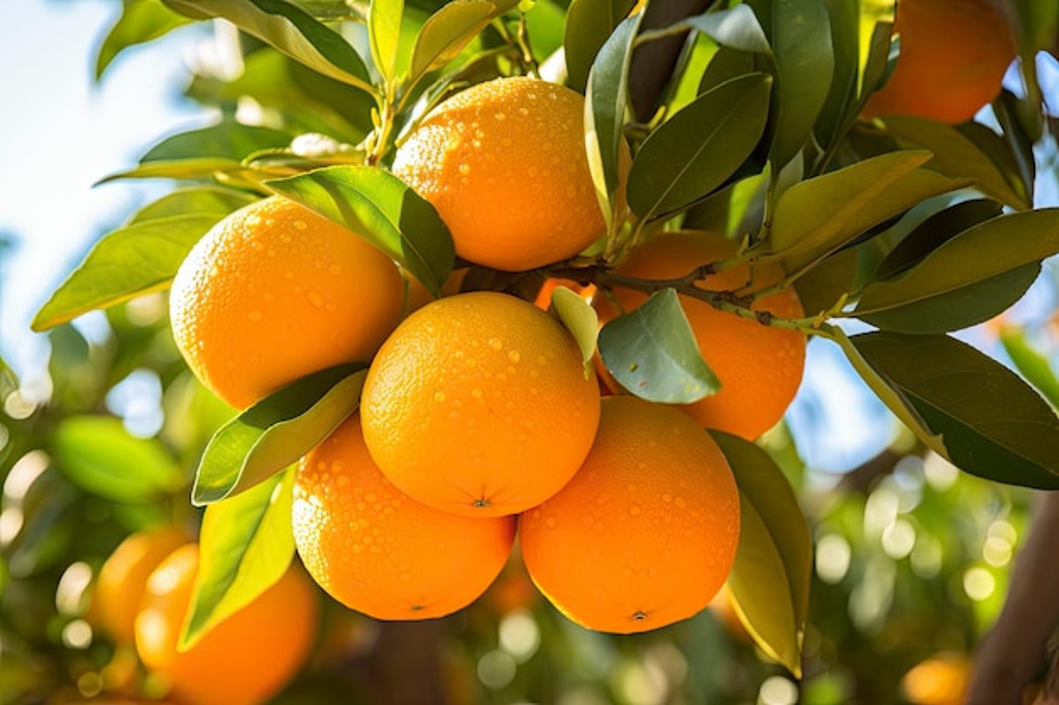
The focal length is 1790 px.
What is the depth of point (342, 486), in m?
0.586
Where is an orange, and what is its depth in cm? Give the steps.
Location: (479, 404)
Opposite edges: (361, 404), (598, 406)
Size in the image = √((598 - 361)² + (406 - 404)²) = 237 px
Physical size ≈ 7.3 cm
Distance from the camera = focal length × physical size / size in the image = 1790 × 7.3 / 237 = 55.1 cm
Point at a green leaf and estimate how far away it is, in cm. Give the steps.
Location: (770, 555)
Opposite edges: (751, 443), (795, 677)
Size in the image = √((795 - 751)² + (677 - 443)²) = 238 px
Physical size ≈ 8.8 cm
Distance from the camera = focal length × physical size / size in the image = 1790 × 8.8 / 238 = 66.2 cm
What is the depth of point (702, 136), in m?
0.579
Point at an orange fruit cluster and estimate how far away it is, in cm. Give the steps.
Location: (491, 382)
Opposite edges: (227, 220), (735, 535)
Size in the image = √((735 - 227)² + (535 - 220)²) = 598 px
Physical size ≈ 19.4 cm
Distance from the camera = focal length × physical size / size in the image = 1790 × 19.4 / 598 = 58.1 cm
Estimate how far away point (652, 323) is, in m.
0.552
